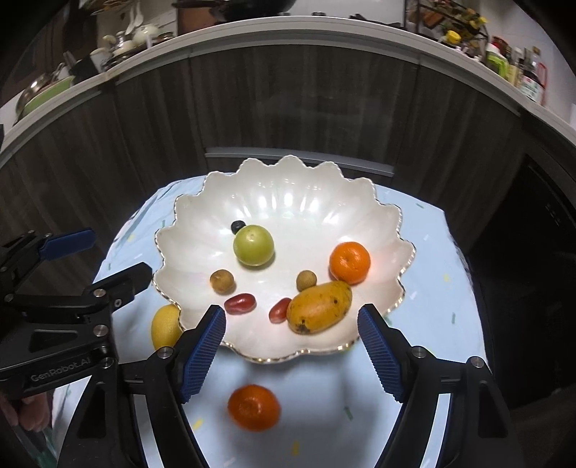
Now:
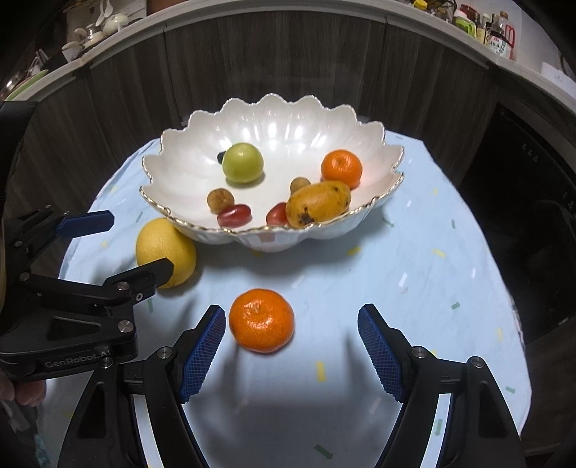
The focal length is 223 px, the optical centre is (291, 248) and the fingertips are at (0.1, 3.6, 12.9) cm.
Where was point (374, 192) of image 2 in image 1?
[377, 298]
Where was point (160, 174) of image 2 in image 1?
[172, 249]
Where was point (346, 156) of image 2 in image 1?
[355, 251]
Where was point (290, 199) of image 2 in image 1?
[292, 303]
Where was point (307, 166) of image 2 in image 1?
[319, 247]
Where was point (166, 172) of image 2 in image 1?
[179, 246]
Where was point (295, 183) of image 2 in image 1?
[301, 277]
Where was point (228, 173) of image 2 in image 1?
[238, 255]
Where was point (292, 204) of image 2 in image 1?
[291, 312]
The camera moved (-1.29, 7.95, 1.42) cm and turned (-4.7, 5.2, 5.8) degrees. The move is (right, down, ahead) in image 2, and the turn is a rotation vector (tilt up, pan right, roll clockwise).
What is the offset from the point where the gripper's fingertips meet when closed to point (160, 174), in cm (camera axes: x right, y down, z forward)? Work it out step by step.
In image 1: (172, 249)
Lens distortion: too large to triangulate
Estimated depth ≈ 20.1 cm
Right of the camera ≈ -14.3 cm
Down from the camera ≈ -8.0 cm
Offset = (right, down, depth) - fingertips = (-14.3, -8.0, 20.1) - (0.1, 3.6, 12.9) = (-14.4, -11.6, 7.2) cm
Between the fingers? no
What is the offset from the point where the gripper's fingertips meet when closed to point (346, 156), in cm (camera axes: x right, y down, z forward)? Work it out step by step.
In image 1: (355, 251)
Lens distortion: too large to triangulate
Estimated depth ≈ 22.1 cm
Right of the camera ≈ 5.9 cm
Down from the camera ≈ -10.0 cm
Offset = (right, down, depth) - fingertips = (5.9, -10.0, 22.1) - (0.1, 3.6, 12.9) = (5.8, -13.6, 9.2) cm
Between the fingers? no
